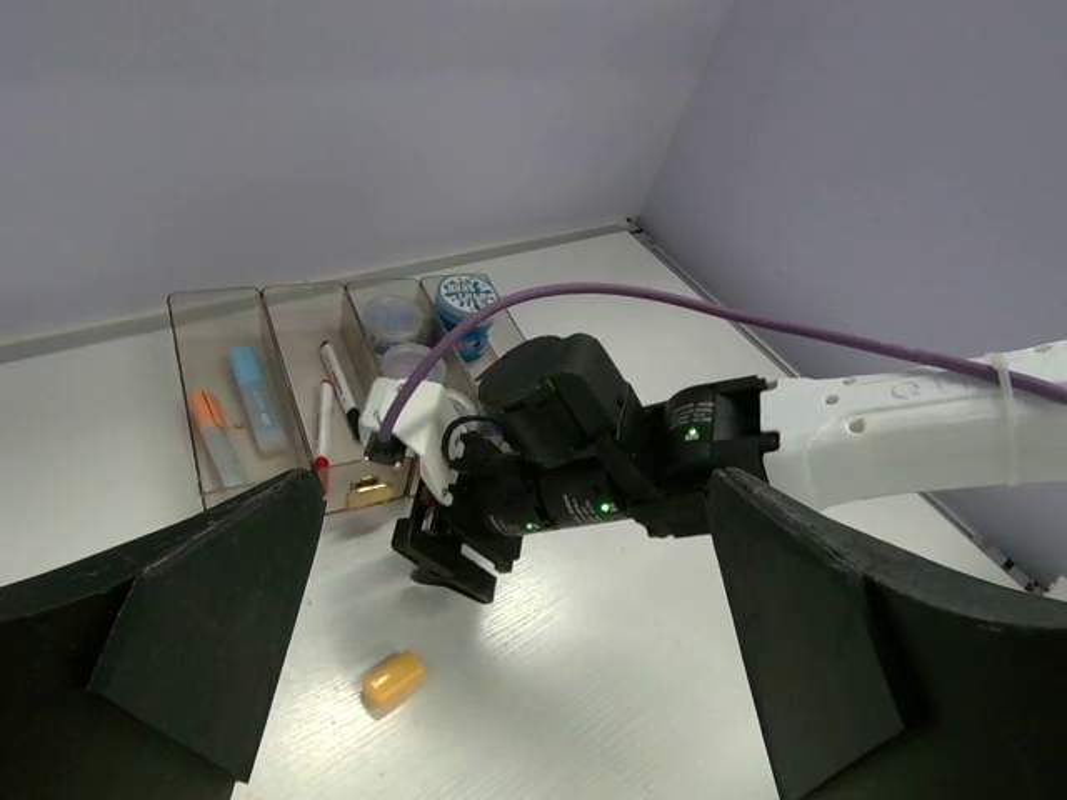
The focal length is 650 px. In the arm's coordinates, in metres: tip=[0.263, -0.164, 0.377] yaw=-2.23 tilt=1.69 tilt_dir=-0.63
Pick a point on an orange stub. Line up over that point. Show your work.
Orange stub: at (397, 675)
Where the gripper would land: below the picture
Offset right in the picture ≈ -0.004 m
Offset up in the picture ≈ 0.100 m
Picture right, in the arm's axes = (cos(yaw), sin(yaw)) = (cos(-2.23), sin(-2.23)) = (-0.612, -0.790)
Picture up, in the arm's axes = (-sin(yaw), cos(yaw)) = (0.790, -0.612)
Move = offset right × picture right + offset up × picture up = -0.004 × (-0.612, -0.790) + 0.100 × (0.790, -0.612) = (0.081, -0.058) m
Target = tip + move = (0.263, -0.164) + (0.081, -0.058) = (0.344, -0.222) m
Distance to move = √(0.081² + (-0.058)²) = 0.100 m
Lined up before moving (within 0.02 m)? 0.100 ≥ 0.02, so no
